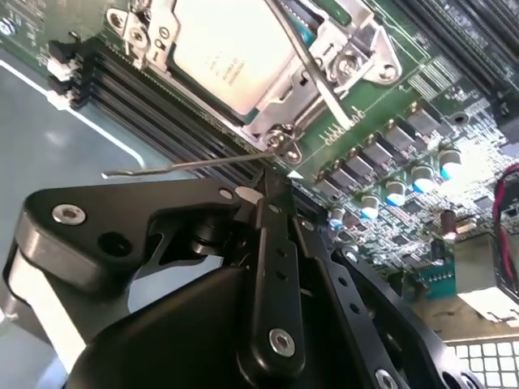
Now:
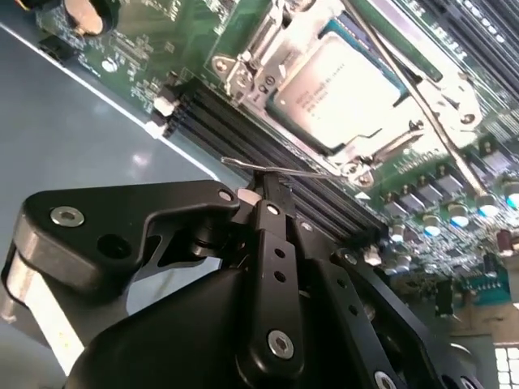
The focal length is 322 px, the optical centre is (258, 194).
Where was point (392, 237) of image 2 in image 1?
[331, 223]
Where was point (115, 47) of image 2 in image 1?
[7, 4]
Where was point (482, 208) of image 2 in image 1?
[416, 183]
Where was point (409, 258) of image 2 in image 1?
[355, 247]
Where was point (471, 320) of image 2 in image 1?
[423, 315]
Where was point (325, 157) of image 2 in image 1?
[241, 127]
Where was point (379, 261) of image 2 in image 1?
hidden
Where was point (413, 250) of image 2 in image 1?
[358, 237]
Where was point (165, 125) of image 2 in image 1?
[68, 93]
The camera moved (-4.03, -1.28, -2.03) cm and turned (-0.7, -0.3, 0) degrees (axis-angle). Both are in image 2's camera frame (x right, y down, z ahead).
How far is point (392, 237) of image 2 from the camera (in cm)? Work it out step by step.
In image 1: (331, 223)
Lens distortion: small
With the camera's turn undone = (331, 223) rotated by (0.7, 0.3, 0) degrees = (333, 219)
Parallax in x = 333 - 392 = -59 px
Pixels from centre = 333 - 258 = 75 px
Depth = (focal length * move right - pixels from centre * move ahead) / parallax = (322 * (-4.03) - 75 * (-2.03)) / (-59) = (-1297.66 - (-152.25)) / (-59) = -1145.41 / (-59) = 19.4 cm
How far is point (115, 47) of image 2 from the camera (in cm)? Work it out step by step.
In image 1: (7, 4)
Lens distortion: small
With the camera's turn undone = (7, 4) rotated by (0.7, 0.3, 0) degrees = (8, -1)
Parallax in x = 8 - 115 = -107 px
Pixels from centre = 8 - 258 = -250 px
Depth = (focal length * move right - pixels from centre * move ahead) / parallax = (322 * (-4.03) - (-250) * (-2.03)) / (-107) = (-1297.66 - 507.5) / (-107) = -1805.16 / (-107) = 16.9 cm
